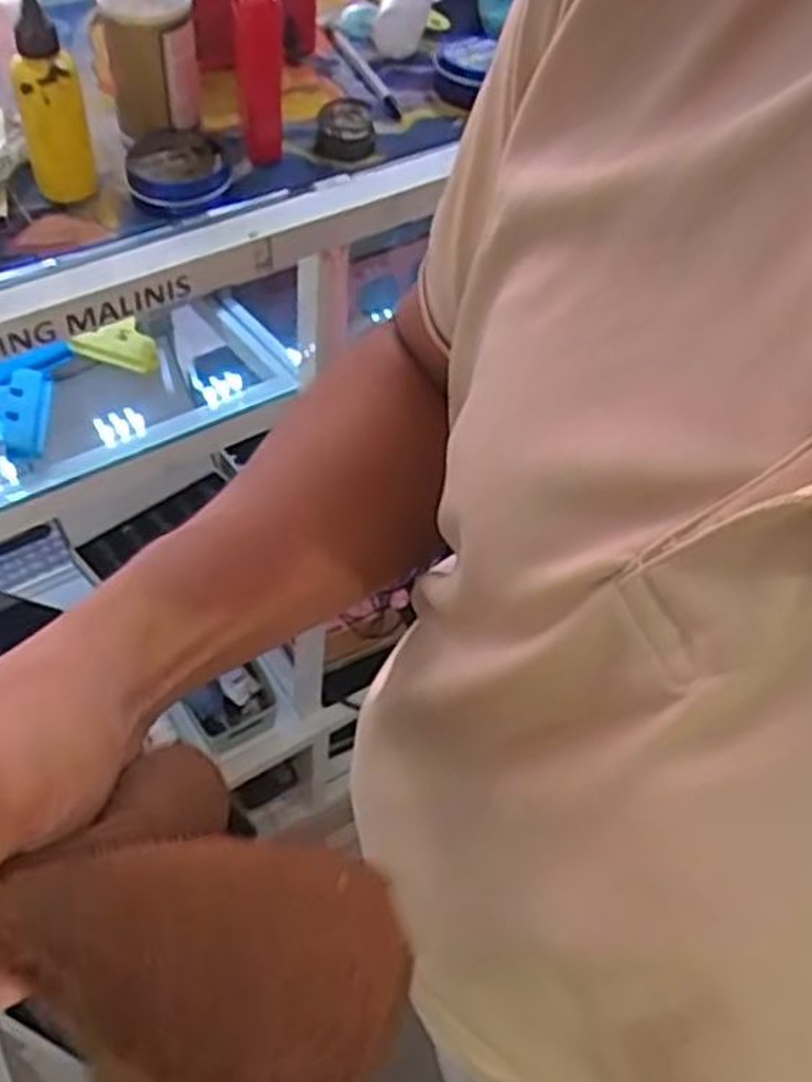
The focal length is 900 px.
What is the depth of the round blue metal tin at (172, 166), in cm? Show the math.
Endpoints: (125, 172), (232, 172)
True size ≈ 6.6 cm
Size in the image = 232 − 125 = 107 px
Distance = focal length × true size ÷ size in the image = 900 × 6.6 ÷ 107 = 55.5 cm
